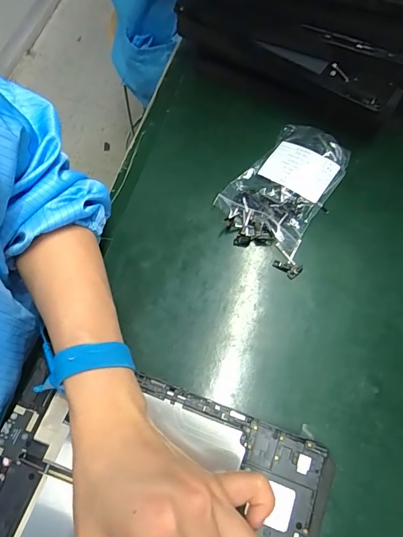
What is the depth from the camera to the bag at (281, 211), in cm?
40.3
